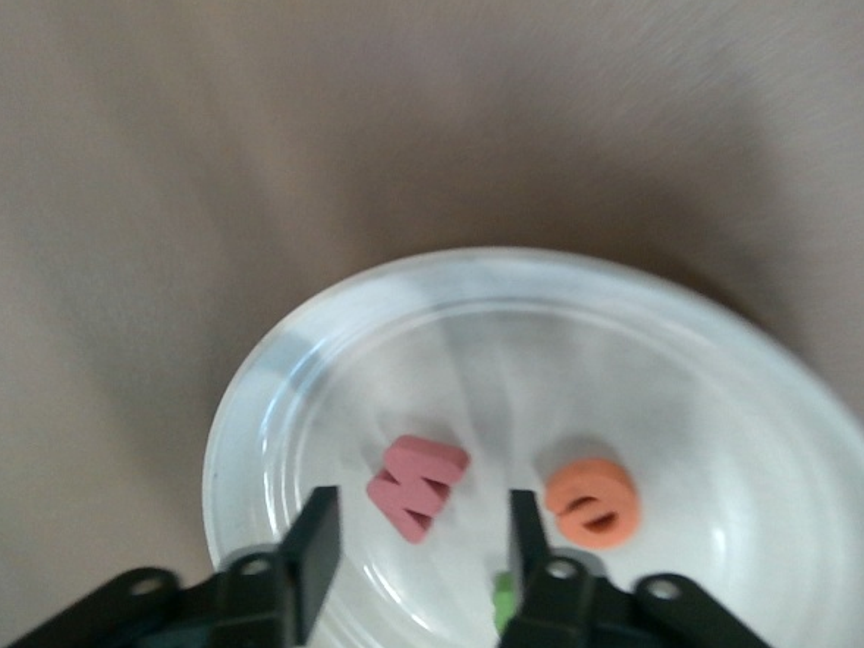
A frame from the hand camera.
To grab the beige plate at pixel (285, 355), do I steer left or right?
left
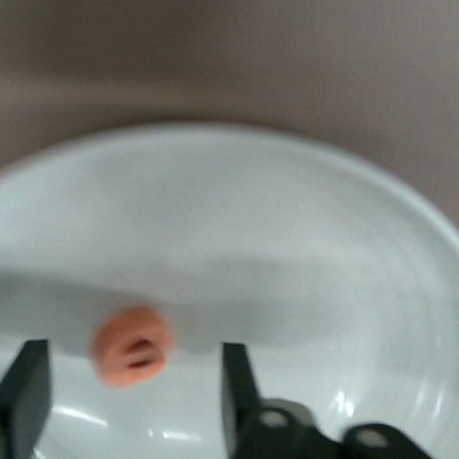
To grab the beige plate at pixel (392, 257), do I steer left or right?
right
